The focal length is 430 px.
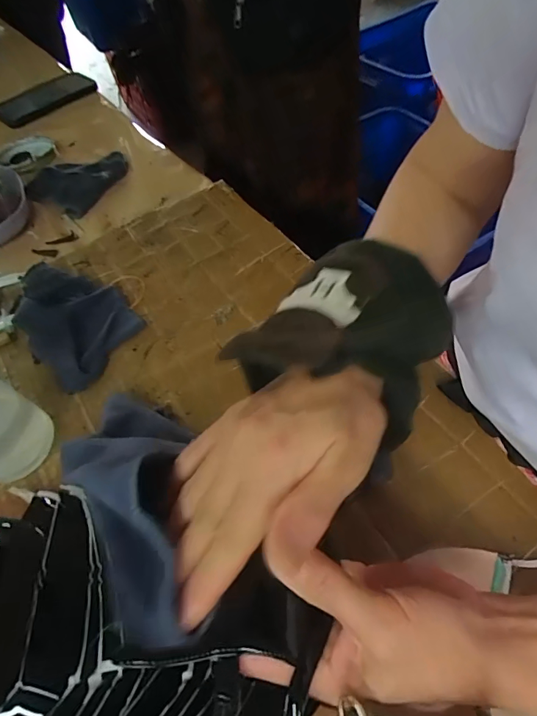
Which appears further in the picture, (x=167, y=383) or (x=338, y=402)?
(x=167, y=383)

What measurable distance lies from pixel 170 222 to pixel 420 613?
0.446m

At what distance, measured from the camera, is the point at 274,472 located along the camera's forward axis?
0.640 ft

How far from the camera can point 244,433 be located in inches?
8.14

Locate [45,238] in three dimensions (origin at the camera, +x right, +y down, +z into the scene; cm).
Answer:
(-26.1, -14.0, 50.2)

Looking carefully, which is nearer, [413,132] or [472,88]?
[472,88]

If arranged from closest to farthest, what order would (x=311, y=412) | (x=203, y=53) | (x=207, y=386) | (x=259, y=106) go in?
1. (x=311, y=412)
2. (x=207, y=386)
3. (x=203, y=53)
4. (x=259, y=106)

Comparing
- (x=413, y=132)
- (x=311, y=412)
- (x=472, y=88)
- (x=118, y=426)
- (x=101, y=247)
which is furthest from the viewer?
(x=413, y=132)

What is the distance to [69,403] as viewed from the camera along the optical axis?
377 mm

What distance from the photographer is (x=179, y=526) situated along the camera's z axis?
0.688 feet

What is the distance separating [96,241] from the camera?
497 mm

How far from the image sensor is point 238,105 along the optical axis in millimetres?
944

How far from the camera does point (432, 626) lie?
7.22 inches

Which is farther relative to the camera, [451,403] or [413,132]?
[413,132]

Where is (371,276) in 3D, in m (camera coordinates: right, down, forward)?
(0.060, -0.048, 0.251)

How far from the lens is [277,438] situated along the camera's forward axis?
0.199 metres

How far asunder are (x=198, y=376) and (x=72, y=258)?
22.5 cm

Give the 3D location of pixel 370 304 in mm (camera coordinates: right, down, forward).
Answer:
(57, -30, 240)

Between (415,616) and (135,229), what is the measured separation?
18.11 inches

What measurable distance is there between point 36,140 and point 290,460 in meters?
0.663

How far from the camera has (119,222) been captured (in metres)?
0.517

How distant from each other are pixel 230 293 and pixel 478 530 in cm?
29.5

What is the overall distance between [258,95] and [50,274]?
28.11 inches
